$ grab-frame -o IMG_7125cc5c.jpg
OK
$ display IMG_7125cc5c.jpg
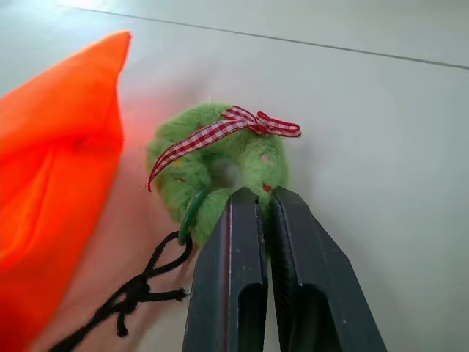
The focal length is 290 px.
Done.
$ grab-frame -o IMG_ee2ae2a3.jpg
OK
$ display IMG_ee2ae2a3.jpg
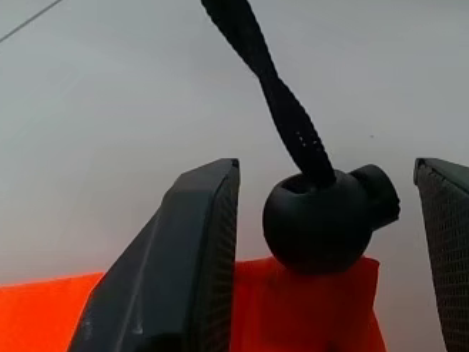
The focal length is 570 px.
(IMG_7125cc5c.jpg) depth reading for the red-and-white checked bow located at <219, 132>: 4.3 inches
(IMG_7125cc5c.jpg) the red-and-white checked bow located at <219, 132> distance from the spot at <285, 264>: 2.4 inches
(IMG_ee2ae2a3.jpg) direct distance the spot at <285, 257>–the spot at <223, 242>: 0.7 inches
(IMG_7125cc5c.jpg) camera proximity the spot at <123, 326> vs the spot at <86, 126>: the spot at <123, 326>
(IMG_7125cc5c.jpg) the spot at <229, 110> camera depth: 4.6 inches
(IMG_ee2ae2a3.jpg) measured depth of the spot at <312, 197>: 3.9 inches
